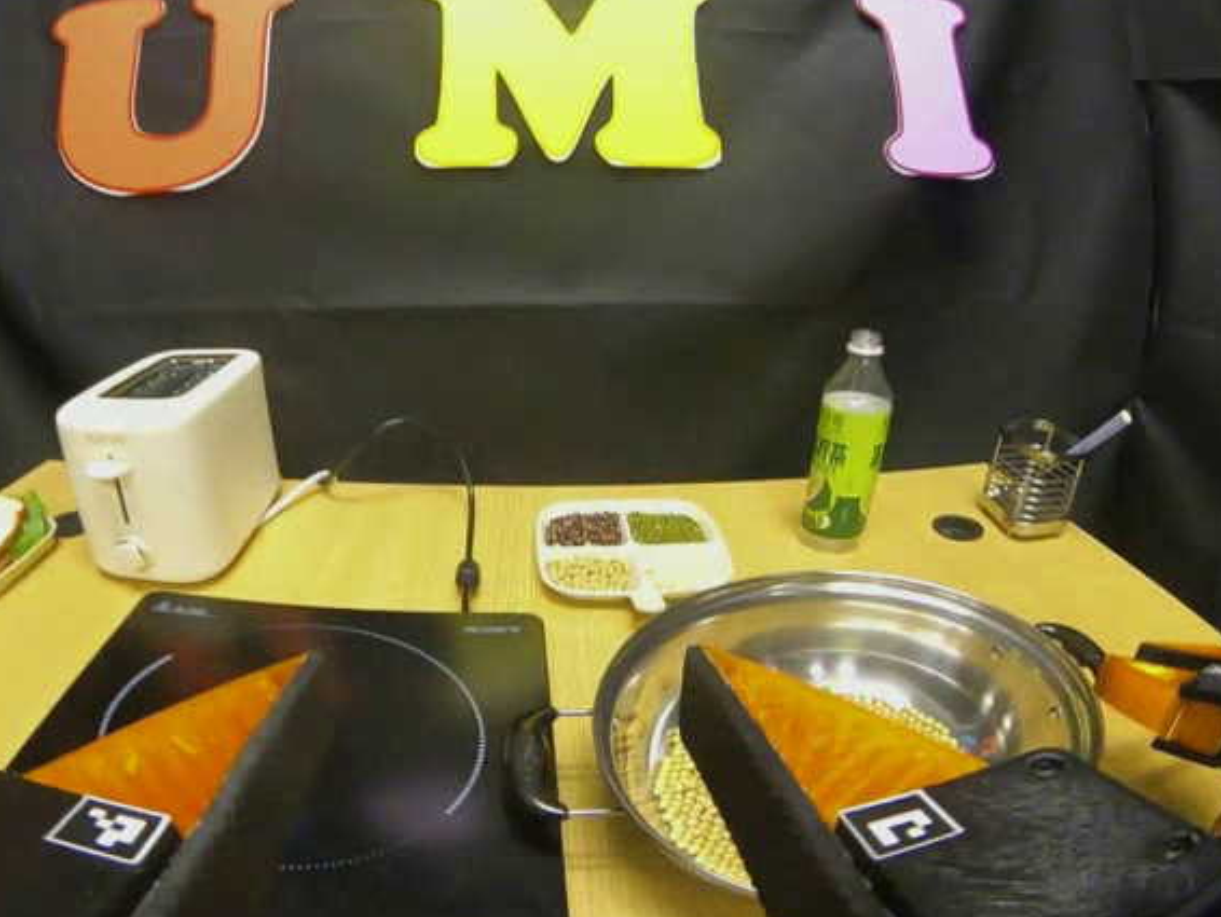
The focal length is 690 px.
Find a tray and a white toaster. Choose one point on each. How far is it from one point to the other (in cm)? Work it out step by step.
Tray: at (671, 568), depth ≈ 46.0 cm
White toaster: at (165, 434), depth ≈ 42.0 cm
Offset across the image ≈ 36.3 cm
Depth offset = 46.0 - 42.0 = 4.0 cm
Straight-line distance = √(offset across the image² + depth offset²) = √(36.3² + 4.0²) = 36.5 cm
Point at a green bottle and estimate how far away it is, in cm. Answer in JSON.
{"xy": [855, 395], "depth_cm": 46.1}
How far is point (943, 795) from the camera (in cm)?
6.5
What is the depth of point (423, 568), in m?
0.496
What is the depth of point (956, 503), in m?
0.541
